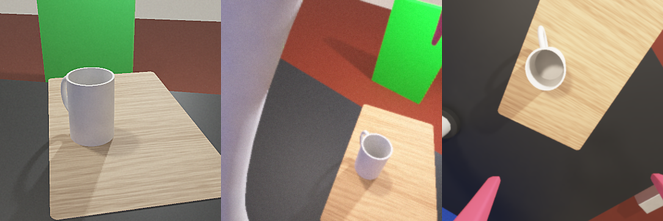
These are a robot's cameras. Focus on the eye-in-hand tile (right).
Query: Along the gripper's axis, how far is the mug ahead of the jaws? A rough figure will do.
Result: about 364 mm
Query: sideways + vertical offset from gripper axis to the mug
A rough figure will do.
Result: 38 mm left; 8 mm up
